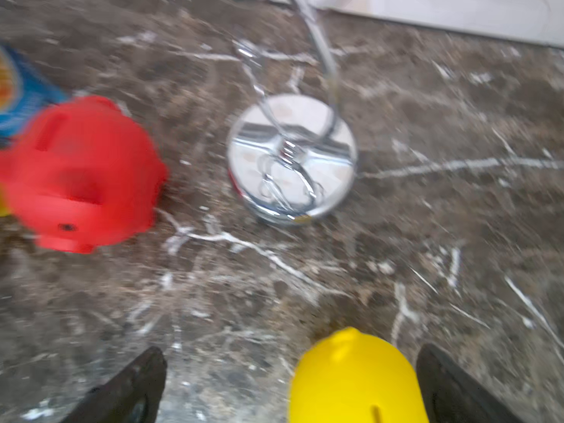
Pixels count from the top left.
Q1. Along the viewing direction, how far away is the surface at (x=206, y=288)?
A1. 25.8 cm

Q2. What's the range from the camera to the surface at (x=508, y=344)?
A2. 24.0 cm

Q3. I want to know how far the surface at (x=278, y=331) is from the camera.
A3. 24.6 cm

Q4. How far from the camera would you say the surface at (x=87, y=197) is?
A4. 18.9 cm

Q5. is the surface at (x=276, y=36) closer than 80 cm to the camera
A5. yes

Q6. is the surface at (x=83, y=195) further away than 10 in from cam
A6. no

